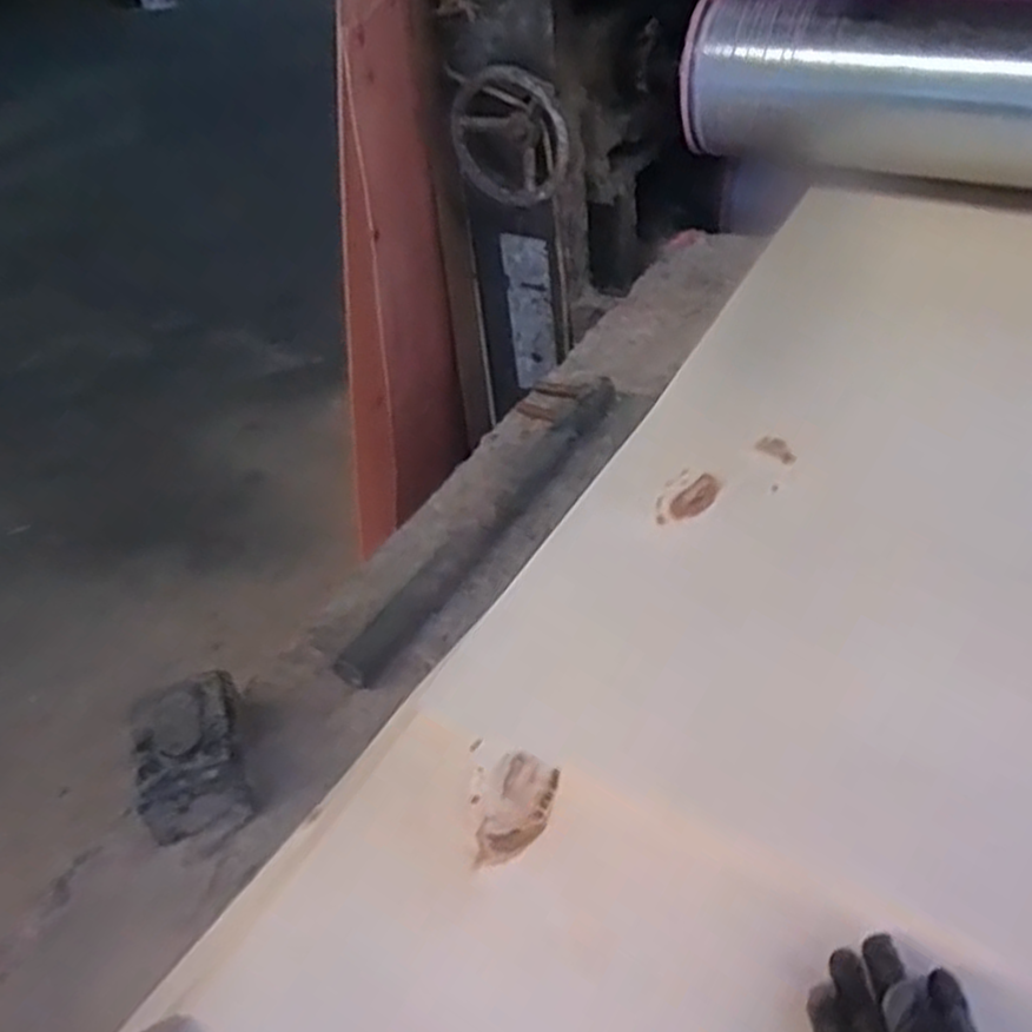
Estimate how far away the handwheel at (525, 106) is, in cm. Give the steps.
Opposite edges: (510, 64), (511, 207)
Physical size: about 17.9 cm
Size in the image = sqrt((511 - 510)^2 + (207 - 64)^2) = 143 px
Focal length: about 890 px
Distance = focal length * physical size / size in the image = 890 * 17.9 / 143 = 111.4 cm
